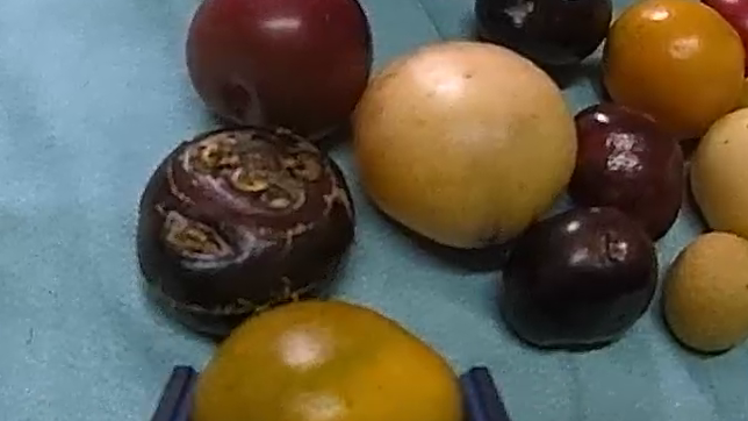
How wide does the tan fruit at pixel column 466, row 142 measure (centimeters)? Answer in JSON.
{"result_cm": 4.3}
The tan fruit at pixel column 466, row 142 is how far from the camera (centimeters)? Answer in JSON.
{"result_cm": 13.0}
